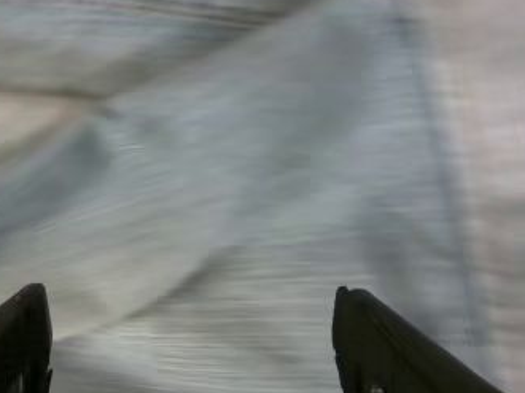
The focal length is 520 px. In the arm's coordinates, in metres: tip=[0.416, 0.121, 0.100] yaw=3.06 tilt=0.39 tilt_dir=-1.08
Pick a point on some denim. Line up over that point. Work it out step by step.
Denim: at (225, 156)
Spot straight below the gripper: (263, 187)
Error right in the image ~ -0.015 m
Error up in the image ~ 0.011 m
Image right, in the arm's axes = (cos(yaw), sin(yaw)) = (cos(3.06), sin(3.06)) = (-0.997, 0.082)
Image up, in the arm's axes = (-sin(yaw), cos(yaw)) = (-0.082, -0.997)
Move = error right * image right + error up * image up = -0.015 * (-0.997, 0.082) + 0.011 * (-0.082, -0.997) = (0.014, -0.012) m
Target = tip + move = (0.416, 0.121) + (0.014, -0.012) = (0.430, 0.109) m
Distance to move = sqrt(0.014**2 + (-0.012)**2) = 0.018 m
Lined up before moving (within 0.02 m)? 0.018 < 0.02, so yes
